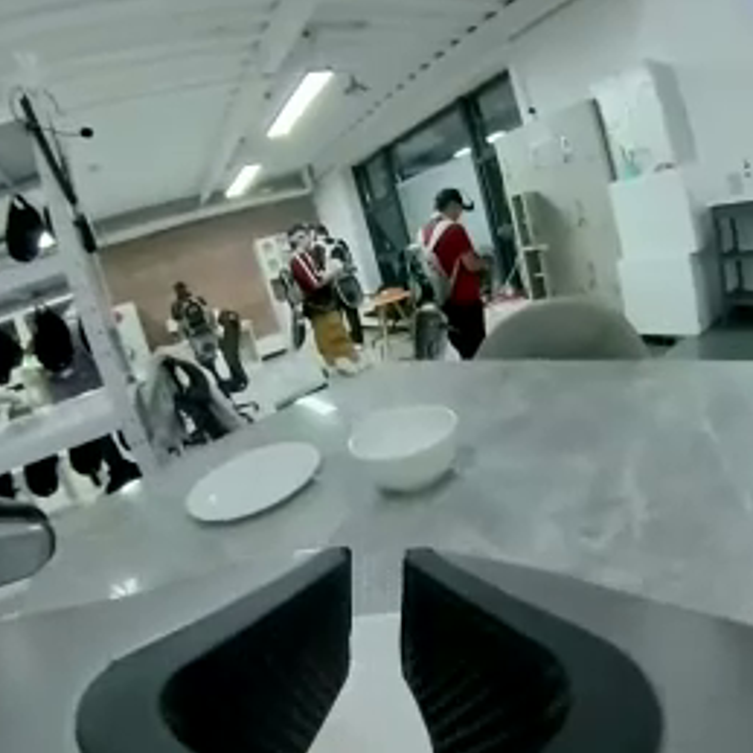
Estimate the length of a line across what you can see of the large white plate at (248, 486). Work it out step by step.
True size ≈ 15.6 cm
Edge pixels: (188, 511), (317, 452)
Apparent size = √((317 - 188)² + (511 - 452)²) = 142 px
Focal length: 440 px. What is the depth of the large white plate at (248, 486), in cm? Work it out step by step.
Depth = focal length · true size / apparent size = 440 · 15.6 / 142 = 48.3 cm
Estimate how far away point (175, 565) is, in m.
0.349
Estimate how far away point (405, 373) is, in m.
0.725
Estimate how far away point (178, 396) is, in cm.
126.9
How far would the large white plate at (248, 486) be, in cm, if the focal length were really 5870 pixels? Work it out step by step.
Depth = focal length · true size / apparent size = 5870 · 15.6 / 142 = 644.9 cm
